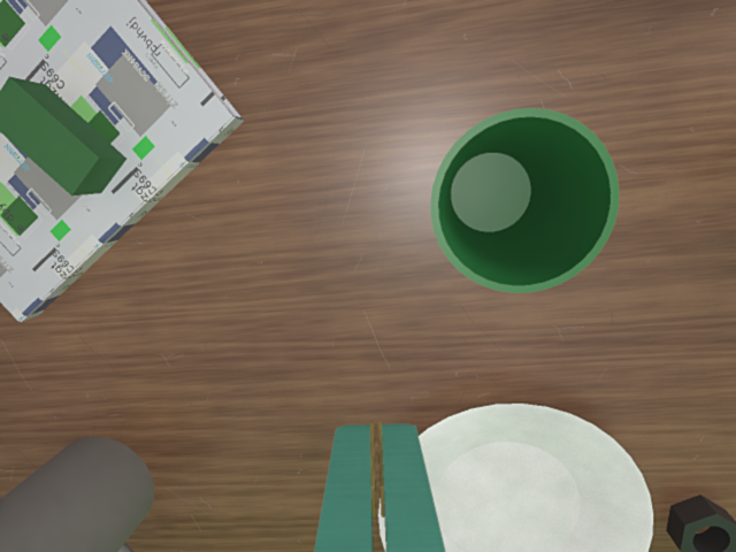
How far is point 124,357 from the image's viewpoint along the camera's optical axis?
0.31m

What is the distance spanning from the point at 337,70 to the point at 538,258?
0.15 metres

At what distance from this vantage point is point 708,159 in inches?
9.76

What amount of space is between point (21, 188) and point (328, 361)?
20.7 centimetres

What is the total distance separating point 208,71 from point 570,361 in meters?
0.27

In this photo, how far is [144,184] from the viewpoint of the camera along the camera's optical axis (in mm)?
266

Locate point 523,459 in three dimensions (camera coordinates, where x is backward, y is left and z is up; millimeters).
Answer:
(-293, -97, -114)

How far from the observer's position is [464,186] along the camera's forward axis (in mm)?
260

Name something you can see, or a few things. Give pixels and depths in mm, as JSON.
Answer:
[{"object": "block", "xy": [56, 138], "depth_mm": 241}, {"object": "nut", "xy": [697, 518], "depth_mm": 278}, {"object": "plate", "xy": [533, 483], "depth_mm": 296}, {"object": "cup", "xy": [524, 200], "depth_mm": 258}, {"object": "book", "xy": [124, 107], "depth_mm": 258}, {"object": "mug", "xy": [78, 500], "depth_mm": 276}]

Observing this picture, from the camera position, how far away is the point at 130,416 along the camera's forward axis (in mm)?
320

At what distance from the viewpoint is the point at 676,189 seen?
0.25 metres

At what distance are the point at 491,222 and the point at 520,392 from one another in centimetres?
10.7

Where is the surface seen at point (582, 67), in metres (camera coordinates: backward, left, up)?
(-0.244, -0.111, 0.108)

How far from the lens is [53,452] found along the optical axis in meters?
0.33

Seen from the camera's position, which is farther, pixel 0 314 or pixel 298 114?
pixel 0 314

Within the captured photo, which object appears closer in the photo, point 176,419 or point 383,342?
point 383,342

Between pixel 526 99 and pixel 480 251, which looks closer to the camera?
pixel 480 251

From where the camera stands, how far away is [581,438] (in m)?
0.27
